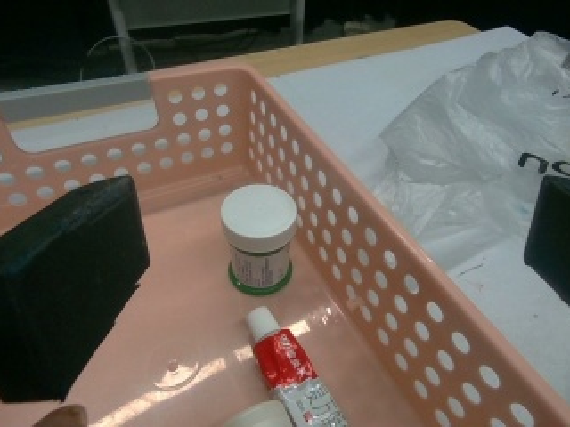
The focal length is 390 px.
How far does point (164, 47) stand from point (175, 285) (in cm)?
182.4

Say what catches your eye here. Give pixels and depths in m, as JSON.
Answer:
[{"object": "red tube", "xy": [289, 369], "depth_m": 0.184}, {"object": "white-lidded jar", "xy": [259, 235], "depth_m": 0.194}]

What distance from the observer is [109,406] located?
0.620 feet

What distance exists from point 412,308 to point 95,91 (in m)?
0.211

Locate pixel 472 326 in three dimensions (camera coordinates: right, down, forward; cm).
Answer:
(7.0, 4.2, 13.7)

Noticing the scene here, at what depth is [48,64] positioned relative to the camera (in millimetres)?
1503

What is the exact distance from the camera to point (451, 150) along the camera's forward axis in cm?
33.5

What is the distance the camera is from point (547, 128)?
36.8 cm

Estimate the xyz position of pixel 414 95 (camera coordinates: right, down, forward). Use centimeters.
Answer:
(14.0, -12.8, 40.6)

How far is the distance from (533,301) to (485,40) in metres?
0.442

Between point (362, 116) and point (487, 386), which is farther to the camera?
point (362, 116)

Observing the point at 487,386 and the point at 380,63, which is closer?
the point at 487,386

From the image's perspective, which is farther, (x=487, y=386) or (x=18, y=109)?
(x=18, y=109)

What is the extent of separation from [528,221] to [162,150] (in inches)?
10.78

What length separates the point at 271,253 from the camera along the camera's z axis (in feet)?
0.675

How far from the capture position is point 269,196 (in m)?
0.213

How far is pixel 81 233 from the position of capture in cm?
6.7

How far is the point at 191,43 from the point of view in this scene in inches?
73.94
